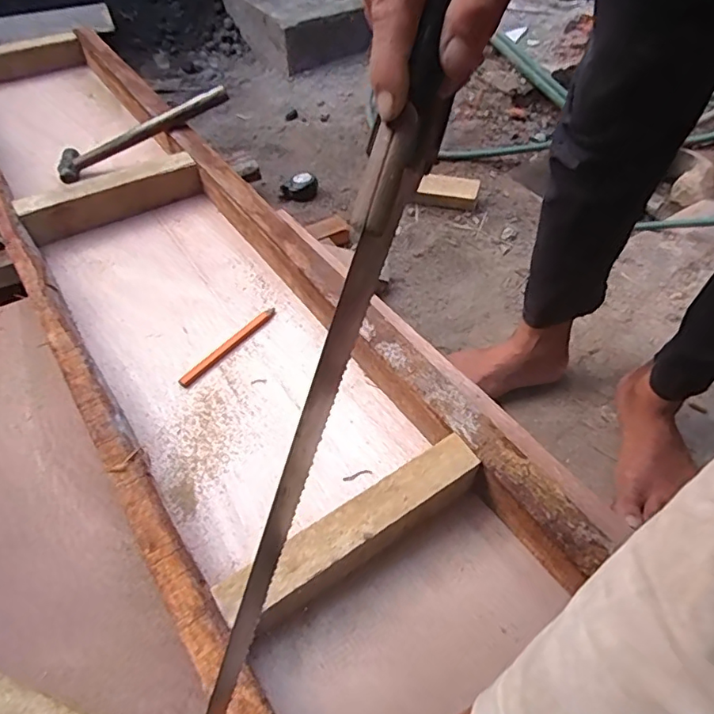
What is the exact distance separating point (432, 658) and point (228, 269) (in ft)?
1.692

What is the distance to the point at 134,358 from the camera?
0.616 metres

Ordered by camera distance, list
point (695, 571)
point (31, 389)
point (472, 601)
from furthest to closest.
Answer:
point (31, 389) → point (472, 601) → point (695, 571)

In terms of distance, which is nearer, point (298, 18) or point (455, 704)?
point (455, 704)

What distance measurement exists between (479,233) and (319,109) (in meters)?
0.643

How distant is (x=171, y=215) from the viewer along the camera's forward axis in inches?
31.02

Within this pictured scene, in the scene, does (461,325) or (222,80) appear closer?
(461,325)

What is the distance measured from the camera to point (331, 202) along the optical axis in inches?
45.57

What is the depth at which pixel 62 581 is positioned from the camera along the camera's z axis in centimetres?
46.8

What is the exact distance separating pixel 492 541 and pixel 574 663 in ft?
0.876

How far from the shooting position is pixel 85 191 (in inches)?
29.16

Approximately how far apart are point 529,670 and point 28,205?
0.773 m

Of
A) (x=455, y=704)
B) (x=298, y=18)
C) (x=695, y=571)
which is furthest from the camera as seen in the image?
(x=298, y=18)

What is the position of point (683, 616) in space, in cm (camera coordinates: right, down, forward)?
(11.7, 9.3, 19.5)

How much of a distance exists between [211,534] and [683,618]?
0.386 m

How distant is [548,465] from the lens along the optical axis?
0.551m

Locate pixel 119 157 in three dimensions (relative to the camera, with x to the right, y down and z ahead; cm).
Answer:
(-37.9, -31.9, 85.9)

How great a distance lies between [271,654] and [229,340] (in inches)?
13.32

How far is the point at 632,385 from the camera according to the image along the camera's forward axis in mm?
734

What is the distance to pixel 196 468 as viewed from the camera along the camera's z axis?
0.527 metres

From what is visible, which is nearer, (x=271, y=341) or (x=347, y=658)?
(x=347, y=658)

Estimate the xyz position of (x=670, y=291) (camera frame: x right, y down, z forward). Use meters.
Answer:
(0.556, -0.116, 0.956)

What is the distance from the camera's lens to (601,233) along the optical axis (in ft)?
2.065
